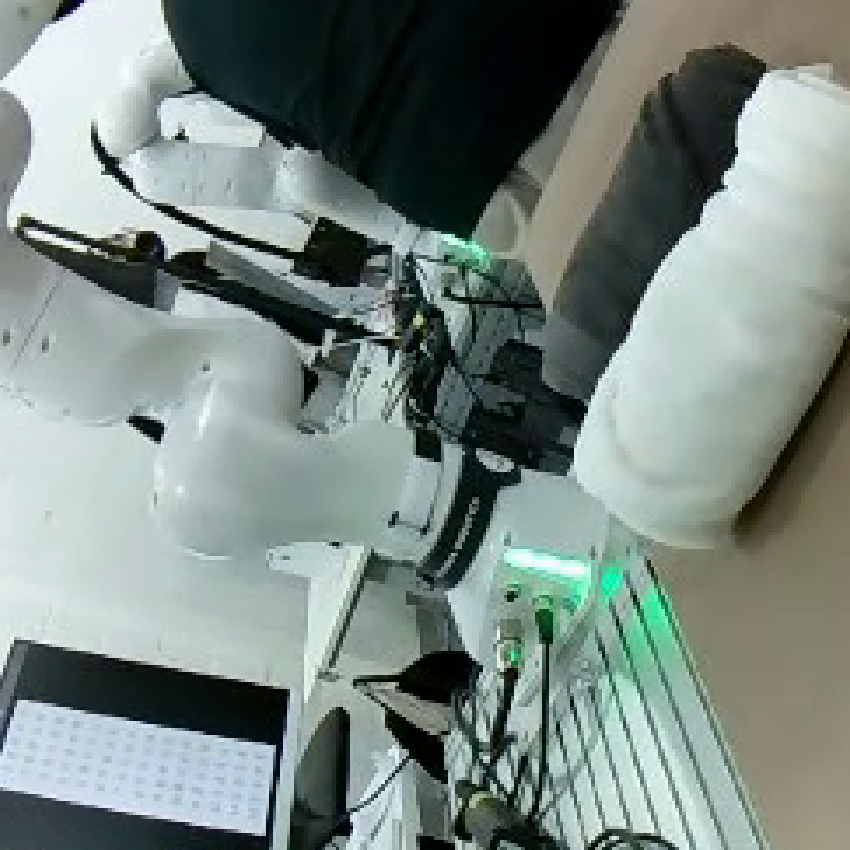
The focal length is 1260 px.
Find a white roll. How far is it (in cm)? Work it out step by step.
Location: (736, 330)
Opposite edges: (661, 265), (833, 358)
Span in the image = √((833 − 661)² + (358 − 265)²) = 196 px
Physical span ≈ 8.4 cm
Depth = focal length × physical span / span in the image = 1260 × 8.4 / 196 = 54.0 cm
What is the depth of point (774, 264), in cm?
49.8
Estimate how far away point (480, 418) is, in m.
2.371
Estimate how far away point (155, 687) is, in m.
1.456
